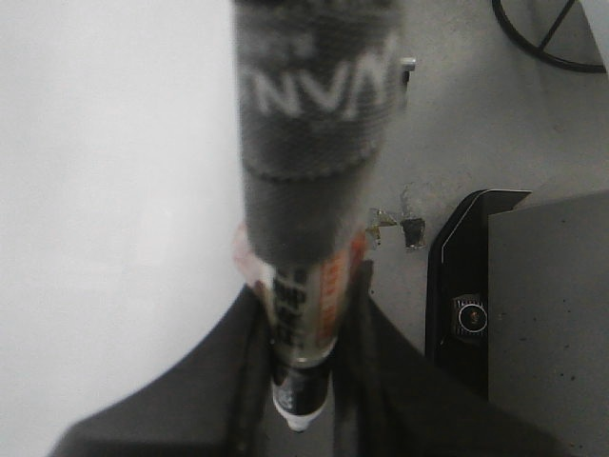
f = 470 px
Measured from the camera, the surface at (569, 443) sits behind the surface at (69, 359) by 26.3 centimetres.
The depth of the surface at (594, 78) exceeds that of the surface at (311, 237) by 95.5 centimetres.
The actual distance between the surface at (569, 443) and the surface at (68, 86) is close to 61.6 centimetres.
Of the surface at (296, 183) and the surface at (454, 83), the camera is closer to the surface at (296, 183).
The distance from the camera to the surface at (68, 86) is 28.9 centimetres.
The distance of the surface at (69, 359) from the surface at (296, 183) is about 26.8 centimetres.
